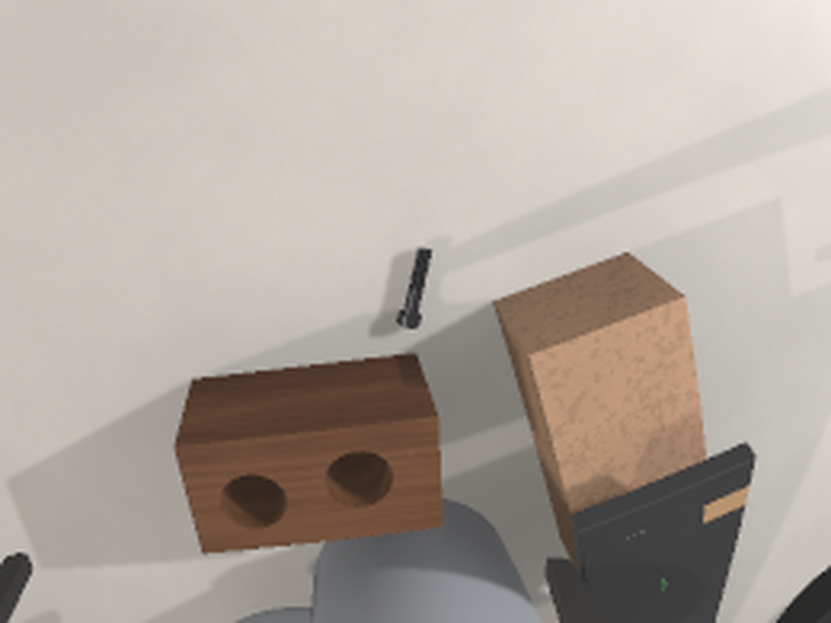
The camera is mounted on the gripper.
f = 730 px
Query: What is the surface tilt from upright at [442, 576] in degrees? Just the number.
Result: 3
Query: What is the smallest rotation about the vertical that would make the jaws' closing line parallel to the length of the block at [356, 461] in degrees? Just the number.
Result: 5
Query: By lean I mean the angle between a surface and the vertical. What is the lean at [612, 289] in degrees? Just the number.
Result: 0
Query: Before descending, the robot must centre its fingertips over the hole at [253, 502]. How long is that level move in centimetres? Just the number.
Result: 1.3
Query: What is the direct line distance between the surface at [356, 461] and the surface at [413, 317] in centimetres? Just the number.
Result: 4.1
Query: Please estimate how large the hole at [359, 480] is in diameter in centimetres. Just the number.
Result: 1.6
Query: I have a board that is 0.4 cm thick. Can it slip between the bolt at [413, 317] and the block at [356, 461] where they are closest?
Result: Yes.
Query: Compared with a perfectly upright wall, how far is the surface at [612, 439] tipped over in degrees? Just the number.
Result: 90
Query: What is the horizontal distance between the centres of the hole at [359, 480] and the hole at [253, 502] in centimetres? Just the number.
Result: 2.6
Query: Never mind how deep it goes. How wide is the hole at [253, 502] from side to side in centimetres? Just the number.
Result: 1.6
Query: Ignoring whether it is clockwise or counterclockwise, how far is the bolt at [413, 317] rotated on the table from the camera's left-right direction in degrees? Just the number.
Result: 77
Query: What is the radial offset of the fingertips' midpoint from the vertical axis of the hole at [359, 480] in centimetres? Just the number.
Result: 1.9
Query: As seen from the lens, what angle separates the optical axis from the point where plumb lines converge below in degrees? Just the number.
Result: 24
